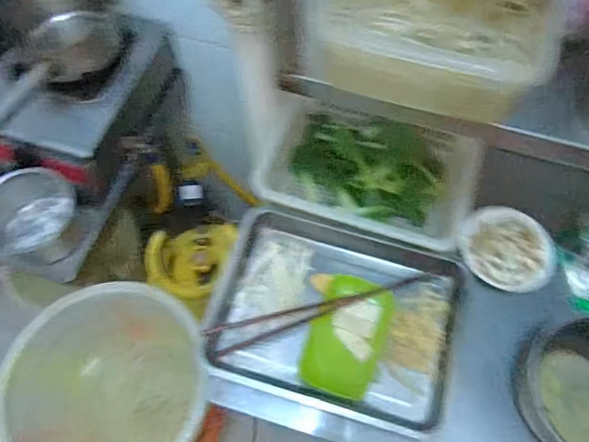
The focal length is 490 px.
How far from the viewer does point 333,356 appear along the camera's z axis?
0.76 metres

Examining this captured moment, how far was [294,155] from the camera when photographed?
0.88 metres

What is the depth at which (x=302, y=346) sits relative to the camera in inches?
30.31

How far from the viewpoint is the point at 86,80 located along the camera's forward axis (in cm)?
87.0

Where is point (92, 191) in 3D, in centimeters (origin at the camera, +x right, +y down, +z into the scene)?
(-34.7, -5.0, 86.0)

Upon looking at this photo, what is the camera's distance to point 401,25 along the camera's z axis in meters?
0.47

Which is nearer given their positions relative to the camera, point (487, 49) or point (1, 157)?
point (487, 49)

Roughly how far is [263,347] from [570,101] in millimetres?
538

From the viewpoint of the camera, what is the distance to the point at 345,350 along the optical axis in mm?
760

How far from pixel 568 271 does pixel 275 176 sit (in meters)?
0.53

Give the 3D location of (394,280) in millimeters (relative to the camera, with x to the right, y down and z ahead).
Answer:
(168, 100, 811)

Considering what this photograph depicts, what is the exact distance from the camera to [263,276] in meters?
0.81

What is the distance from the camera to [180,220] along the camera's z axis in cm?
131.3

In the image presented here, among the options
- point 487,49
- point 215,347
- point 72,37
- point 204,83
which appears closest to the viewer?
point 487,49

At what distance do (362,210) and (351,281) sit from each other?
0.12m

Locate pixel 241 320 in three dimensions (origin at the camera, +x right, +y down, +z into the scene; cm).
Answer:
(-8.5, 15.9, 78.9)

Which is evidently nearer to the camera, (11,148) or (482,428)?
(482,428)

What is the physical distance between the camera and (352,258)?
838 mm

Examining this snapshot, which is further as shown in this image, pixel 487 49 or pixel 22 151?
pixel 22 151

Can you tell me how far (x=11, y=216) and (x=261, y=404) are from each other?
0.54m

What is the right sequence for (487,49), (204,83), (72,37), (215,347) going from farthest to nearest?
1. (204,83)
2. (72,37)
3. (215,347)
4. (487,49)

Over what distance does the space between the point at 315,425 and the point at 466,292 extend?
31.6 cm

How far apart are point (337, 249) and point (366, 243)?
5.5cm
